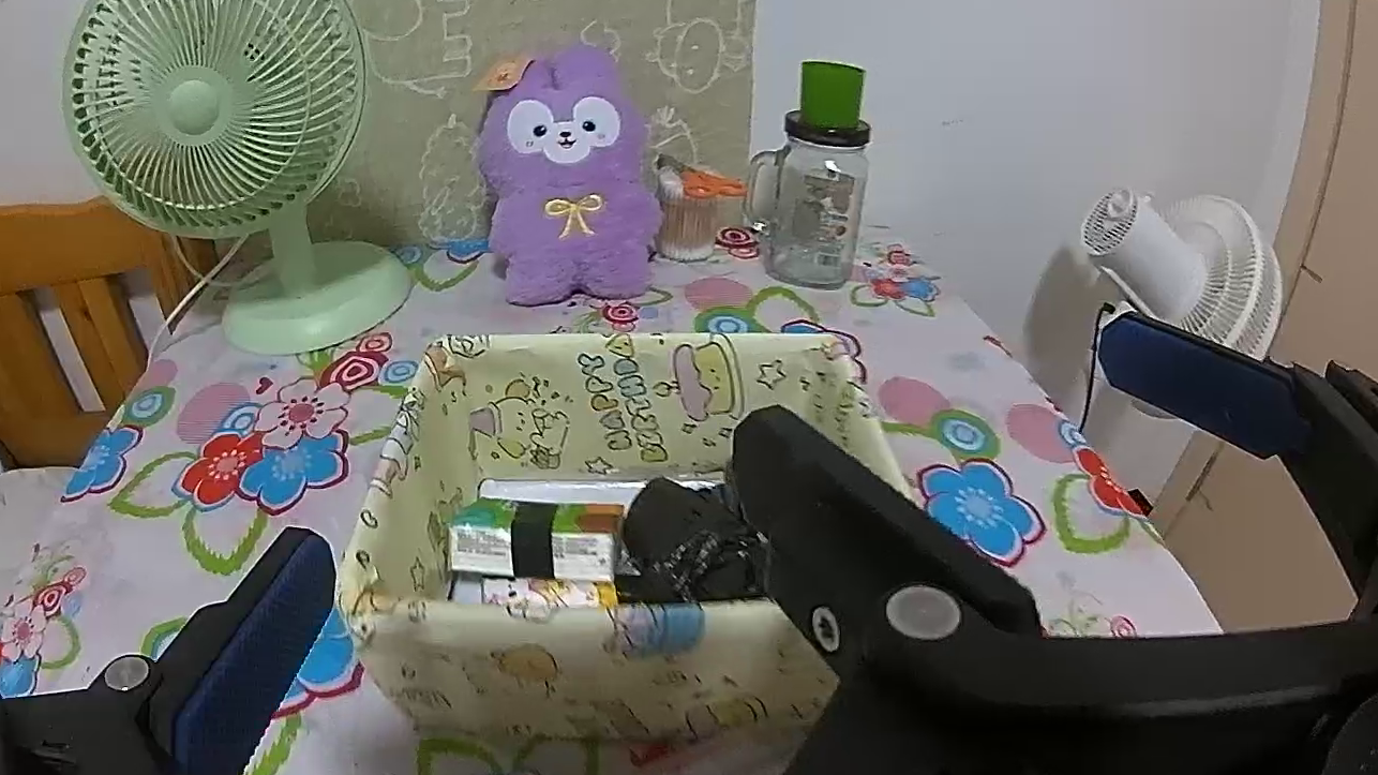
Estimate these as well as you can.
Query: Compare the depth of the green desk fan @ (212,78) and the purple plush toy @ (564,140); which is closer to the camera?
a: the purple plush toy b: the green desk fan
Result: b
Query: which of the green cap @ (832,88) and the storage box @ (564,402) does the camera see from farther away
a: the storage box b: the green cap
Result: b
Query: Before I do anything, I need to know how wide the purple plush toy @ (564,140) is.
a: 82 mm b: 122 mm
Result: b
